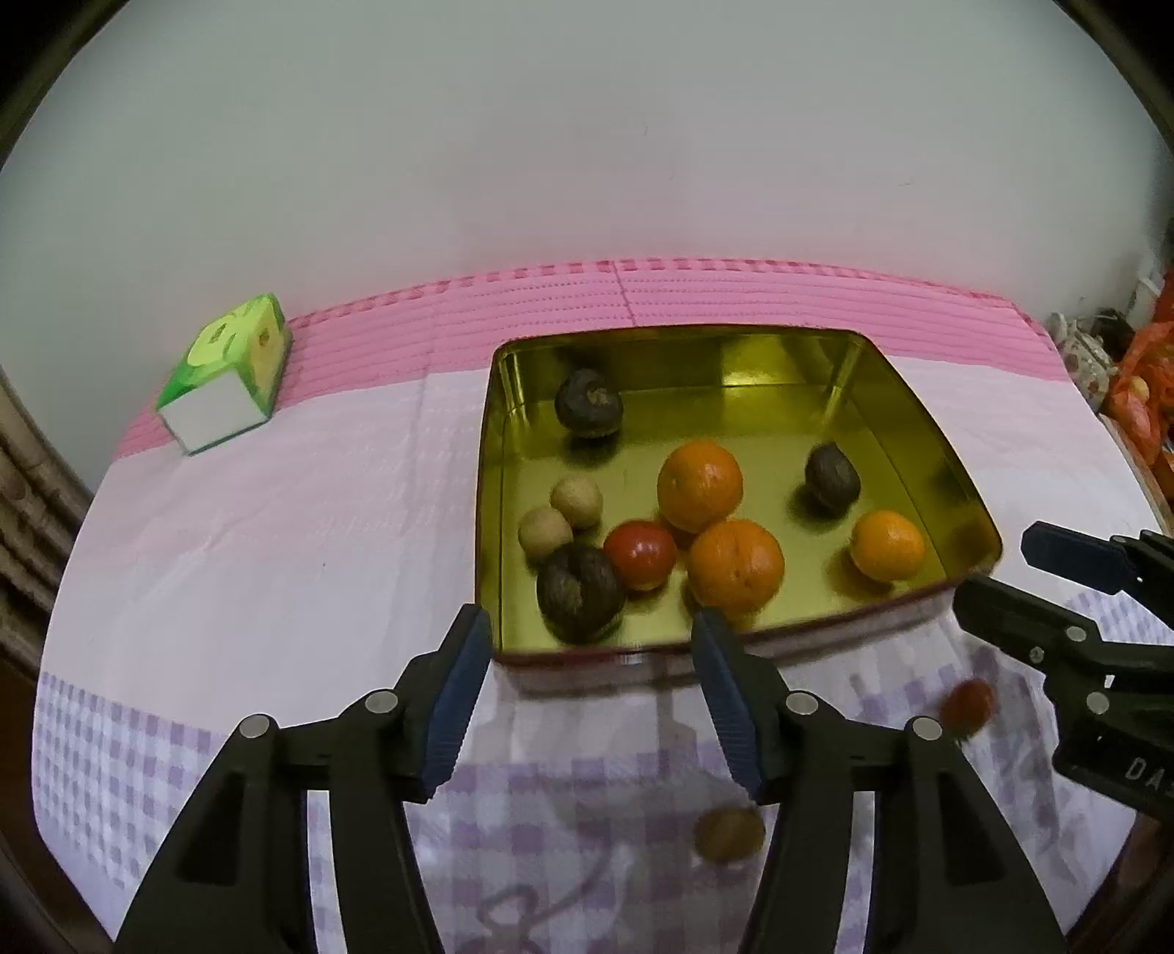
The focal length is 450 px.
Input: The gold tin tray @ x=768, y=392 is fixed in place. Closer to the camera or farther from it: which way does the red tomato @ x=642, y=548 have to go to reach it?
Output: farther
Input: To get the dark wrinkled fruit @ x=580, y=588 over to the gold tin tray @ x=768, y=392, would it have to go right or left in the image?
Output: right
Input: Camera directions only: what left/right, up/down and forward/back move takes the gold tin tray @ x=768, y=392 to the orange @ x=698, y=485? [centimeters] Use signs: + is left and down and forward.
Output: (7, 6, -9)
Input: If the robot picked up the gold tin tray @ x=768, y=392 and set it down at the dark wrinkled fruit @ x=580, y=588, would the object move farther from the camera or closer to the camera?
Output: closer
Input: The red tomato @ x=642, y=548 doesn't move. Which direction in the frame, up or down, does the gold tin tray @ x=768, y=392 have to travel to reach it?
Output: down
